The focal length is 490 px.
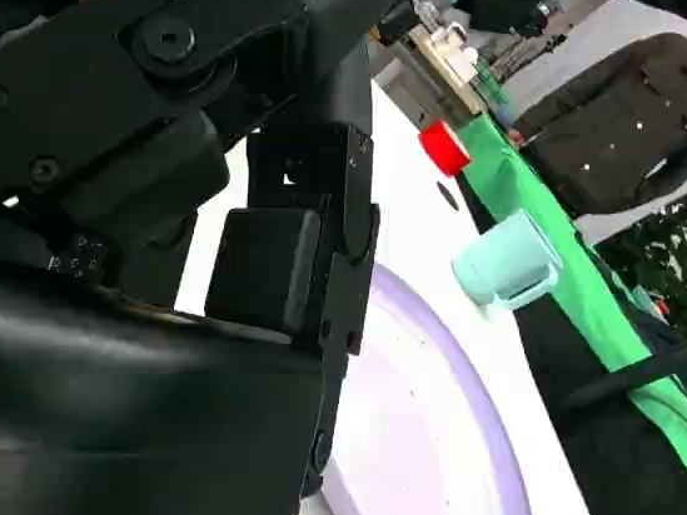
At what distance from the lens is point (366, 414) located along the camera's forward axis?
0.232 m

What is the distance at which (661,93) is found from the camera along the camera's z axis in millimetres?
1331

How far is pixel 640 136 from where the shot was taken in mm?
1336

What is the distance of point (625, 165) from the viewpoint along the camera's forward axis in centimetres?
134.4

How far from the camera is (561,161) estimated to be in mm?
1378

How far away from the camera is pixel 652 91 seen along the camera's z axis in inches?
52.65

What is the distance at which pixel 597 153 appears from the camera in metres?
1.355

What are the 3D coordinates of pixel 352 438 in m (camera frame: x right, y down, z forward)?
(0.004, 0.080, 0.217)

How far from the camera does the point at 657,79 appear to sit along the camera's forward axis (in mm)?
1333

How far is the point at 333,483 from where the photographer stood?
0.182m
